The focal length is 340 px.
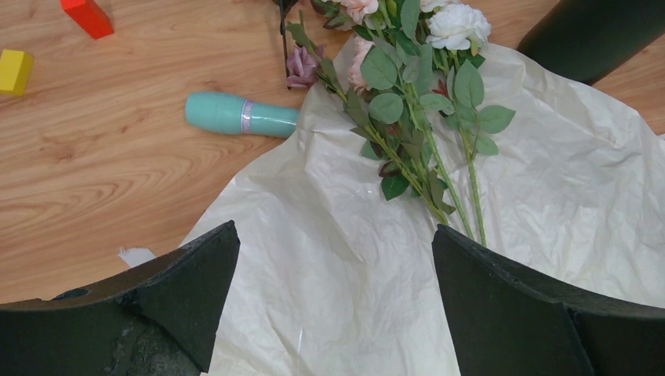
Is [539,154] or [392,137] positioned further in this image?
[539,154]

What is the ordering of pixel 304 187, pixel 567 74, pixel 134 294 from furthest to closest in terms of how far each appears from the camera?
pixel 567 74 → pixel 304 187 → pixel 134 294

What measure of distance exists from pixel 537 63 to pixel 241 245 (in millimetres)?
384

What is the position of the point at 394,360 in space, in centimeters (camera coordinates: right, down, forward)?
(5.8, 17.5, 34.7)

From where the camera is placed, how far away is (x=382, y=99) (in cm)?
34.5

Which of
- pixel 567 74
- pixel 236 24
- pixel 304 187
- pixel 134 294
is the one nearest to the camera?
pixel 134 294

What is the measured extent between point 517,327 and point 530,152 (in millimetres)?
380

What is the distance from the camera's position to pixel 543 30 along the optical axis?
37.2cm

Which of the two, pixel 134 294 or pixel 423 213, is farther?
pixel 423 213

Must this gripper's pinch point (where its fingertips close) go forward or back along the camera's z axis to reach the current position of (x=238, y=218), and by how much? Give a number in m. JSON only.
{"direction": "forward", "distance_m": 0.166}

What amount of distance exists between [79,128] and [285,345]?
33.7 centimetres

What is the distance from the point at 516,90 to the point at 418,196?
183 millimetres

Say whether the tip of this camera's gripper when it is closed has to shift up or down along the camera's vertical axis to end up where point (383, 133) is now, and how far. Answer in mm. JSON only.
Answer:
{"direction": "up", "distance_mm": 78}

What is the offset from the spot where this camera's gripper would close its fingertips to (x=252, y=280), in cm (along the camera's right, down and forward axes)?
(-8.0, 6.7, 17.1)

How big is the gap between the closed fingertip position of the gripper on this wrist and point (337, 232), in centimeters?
21.0

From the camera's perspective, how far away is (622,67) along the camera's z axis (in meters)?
0.43

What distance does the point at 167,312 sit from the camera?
86 mm

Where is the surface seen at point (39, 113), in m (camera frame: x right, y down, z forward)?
(-0.346, -0.089, 0.387)

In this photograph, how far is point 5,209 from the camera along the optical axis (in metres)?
0.36

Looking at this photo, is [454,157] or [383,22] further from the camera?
[454,157]

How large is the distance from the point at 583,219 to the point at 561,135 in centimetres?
10.3

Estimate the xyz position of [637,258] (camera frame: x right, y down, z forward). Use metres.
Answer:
(0.336, 0.075, 0.377)

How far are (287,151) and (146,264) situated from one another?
0.23 m

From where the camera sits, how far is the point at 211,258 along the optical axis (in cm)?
11.6

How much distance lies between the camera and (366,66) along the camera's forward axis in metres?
0.34

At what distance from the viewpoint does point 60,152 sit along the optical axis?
37.9cm

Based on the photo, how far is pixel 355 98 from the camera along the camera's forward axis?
35.2 centimetres
